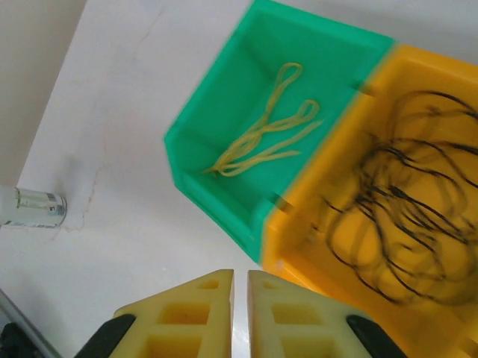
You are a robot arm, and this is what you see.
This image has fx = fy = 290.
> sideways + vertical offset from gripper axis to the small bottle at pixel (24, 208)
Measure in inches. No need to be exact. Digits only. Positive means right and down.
(-11, 5)
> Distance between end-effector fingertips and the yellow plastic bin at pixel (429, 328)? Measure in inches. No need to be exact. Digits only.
6
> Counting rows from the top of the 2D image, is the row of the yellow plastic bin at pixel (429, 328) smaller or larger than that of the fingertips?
larger
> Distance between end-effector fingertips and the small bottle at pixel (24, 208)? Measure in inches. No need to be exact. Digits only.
15
